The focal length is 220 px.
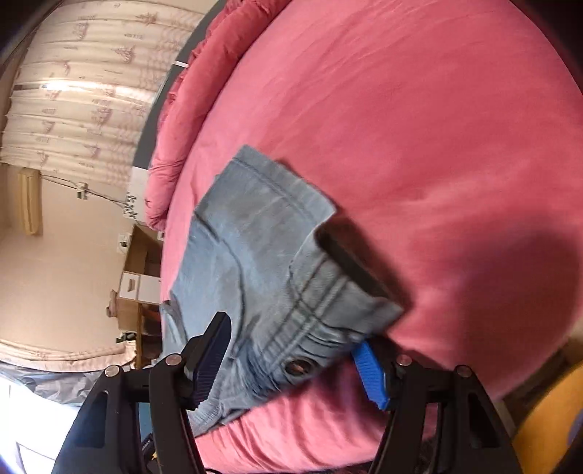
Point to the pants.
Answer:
[262,262]

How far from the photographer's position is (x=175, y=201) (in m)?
0.734

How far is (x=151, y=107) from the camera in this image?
1262mm

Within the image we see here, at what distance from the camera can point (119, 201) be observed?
1.711 metres

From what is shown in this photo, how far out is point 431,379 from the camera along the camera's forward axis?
0.059 meters

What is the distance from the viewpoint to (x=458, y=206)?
0.070m

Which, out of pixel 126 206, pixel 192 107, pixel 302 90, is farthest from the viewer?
pixel 126 206

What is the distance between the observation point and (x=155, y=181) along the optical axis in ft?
2.848

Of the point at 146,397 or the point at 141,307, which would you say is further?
the point at 141,307

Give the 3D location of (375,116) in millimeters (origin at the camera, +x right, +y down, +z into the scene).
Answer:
(51, -78, 103)

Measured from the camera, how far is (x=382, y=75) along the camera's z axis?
0.092 metres

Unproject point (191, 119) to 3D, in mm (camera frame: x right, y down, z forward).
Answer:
(-359, -518, 696)

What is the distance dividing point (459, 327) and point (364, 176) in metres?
0.089

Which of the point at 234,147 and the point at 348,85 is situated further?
the point at 234,147

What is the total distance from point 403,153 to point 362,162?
0.087ft

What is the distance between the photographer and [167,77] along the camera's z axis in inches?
44.34

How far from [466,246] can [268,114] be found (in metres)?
0.219

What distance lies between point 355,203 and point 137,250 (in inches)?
94.32
